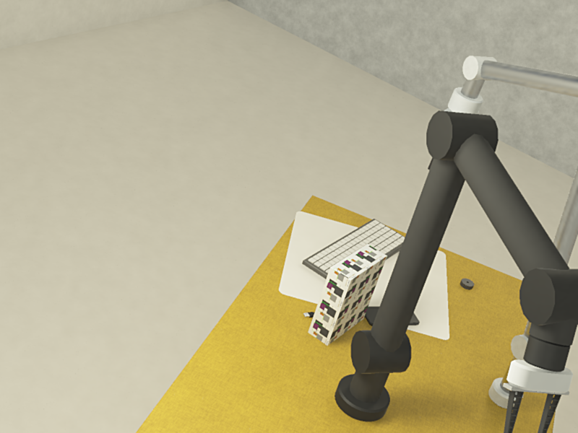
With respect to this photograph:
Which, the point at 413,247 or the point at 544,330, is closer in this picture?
the point at 544,330

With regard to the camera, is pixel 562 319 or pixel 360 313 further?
pixel 360 313

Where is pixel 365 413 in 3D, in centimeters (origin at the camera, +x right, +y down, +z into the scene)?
(16.2, 41.6, 195.2)

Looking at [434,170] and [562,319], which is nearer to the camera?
[562,319]

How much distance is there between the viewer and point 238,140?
4768 millimetres

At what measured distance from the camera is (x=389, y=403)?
1.989 meters

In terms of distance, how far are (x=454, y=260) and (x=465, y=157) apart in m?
1.026

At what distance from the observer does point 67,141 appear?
14.206 ft

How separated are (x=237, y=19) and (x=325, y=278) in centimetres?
413.4

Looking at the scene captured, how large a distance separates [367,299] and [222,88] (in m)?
3.214

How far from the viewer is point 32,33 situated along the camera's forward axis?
5084mm

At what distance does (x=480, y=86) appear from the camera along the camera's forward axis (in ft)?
7.189

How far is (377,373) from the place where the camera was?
1.924m

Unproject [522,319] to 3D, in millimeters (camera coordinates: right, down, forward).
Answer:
(615, 272, 2448)

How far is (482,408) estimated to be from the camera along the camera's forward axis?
210.2 centimetres

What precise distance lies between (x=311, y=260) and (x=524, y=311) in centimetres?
97.0

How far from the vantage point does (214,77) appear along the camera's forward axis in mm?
5336
